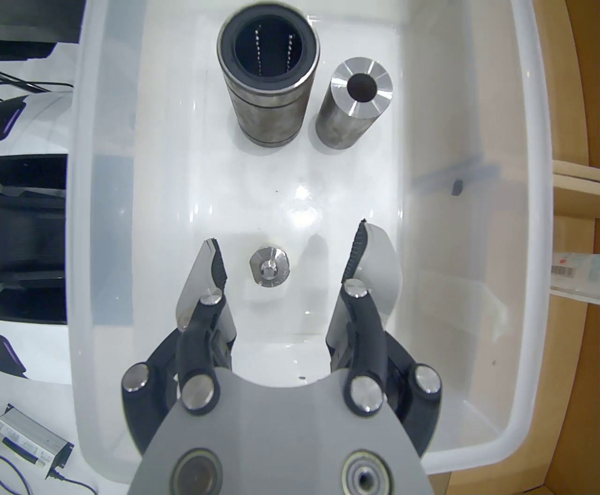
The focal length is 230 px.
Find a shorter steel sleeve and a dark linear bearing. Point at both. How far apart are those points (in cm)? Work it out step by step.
Shorter steel sleeve: at (355, 105), depth ≈ 13.0 cm
Dark linear bearing: at (268, 88), depth ≈ 10.7 cm
Gap across the image ≈ 4.9 cm
Depth gap = 13.0 − 10.7 = 2.3 cm
Distance = √(gap across the image² + depth gap²) = √(4.9² + 2.3²) = 5.4 cm
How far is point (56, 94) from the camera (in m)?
0.39
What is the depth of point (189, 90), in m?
0.17
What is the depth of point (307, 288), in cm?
18.3
